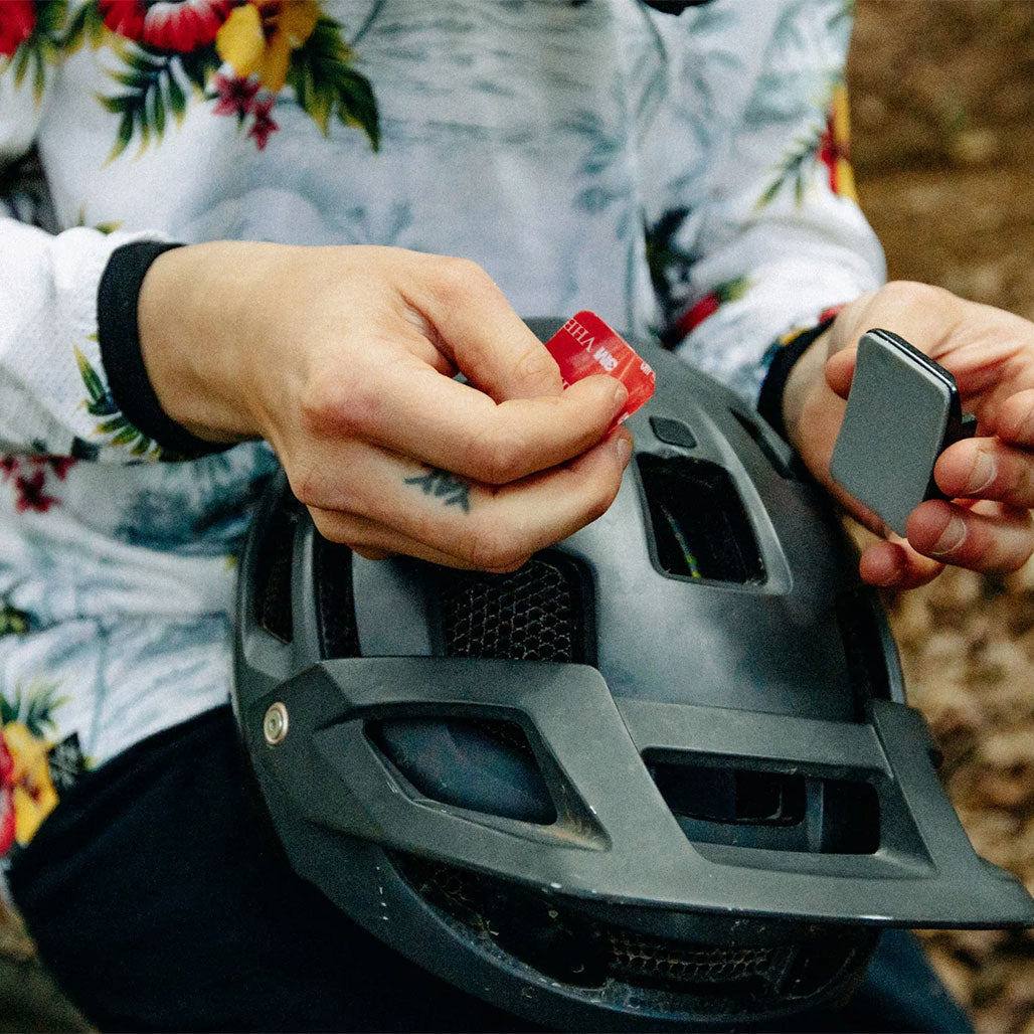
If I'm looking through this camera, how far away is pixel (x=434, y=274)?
50.2 cm
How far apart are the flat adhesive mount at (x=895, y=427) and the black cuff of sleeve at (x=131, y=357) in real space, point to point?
25.0 cm
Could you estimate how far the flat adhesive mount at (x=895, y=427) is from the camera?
52.4 cm
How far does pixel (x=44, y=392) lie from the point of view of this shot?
55.9 cm
